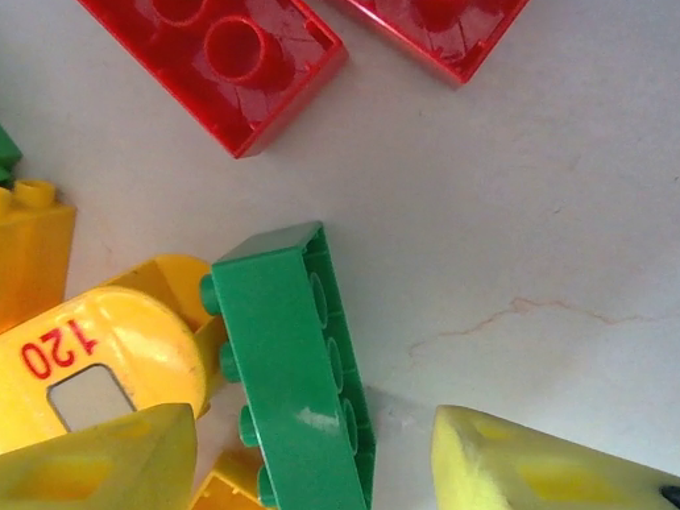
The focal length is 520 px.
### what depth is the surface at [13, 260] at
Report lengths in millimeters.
115 millimetres

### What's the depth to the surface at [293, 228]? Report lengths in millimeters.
125 millimetres

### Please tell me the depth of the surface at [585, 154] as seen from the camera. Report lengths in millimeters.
120 millimetres

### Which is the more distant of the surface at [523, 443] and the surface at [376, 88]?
the surface at [376, 88]

